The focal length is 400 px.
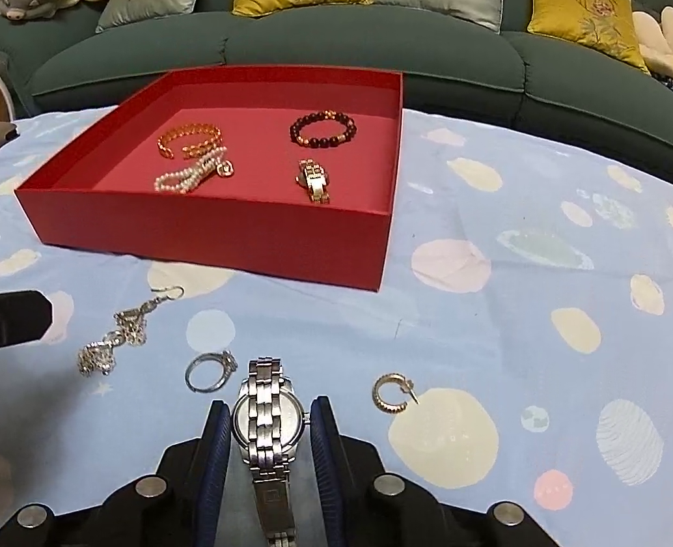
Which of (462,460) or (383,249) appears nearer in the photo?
(462,460)

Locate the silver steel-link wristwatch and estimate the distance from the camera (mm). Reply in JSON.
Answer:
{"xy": [269, 425], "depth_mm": 114}

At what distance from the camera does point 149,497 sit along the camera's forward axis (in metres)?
0.06

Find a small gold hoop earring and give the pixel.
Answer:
[392, 392]

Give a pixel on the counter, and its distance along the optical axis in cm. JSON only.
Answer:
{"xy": [562, 340], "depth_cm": 19.2}

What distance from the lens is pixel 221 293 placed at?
0.680 feet

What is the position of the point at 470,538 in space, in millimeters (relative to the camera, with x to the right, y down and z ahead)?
(29, 51, 64)

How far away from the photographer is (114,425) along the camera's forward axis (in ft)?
0.48

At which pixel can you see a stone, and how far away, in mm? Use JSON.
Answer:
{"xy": [210, 373], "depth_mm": 171}

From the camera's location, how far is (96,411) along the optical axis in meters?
0.15

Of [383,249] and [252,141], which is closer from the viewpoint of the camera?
[383,249]

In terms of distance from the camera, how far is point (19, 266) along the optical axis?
0.726 feet

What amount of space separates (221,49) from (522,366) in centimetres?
97.0

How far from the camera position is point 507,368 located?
0.18 metres

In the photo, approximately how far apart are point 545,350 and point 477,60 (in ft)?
2.68

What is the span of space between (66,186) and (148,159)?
0.08m

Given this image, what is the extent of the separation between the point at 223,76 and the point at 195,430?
0.35 metres

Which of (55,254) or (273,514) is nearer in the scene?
(273,514)

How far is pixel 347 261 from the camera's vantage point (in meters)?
0.20

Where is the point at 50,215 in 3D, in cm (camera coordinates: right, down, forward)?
(-18.3, -4.2, 21.1)

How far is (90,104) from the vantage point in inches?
37.42
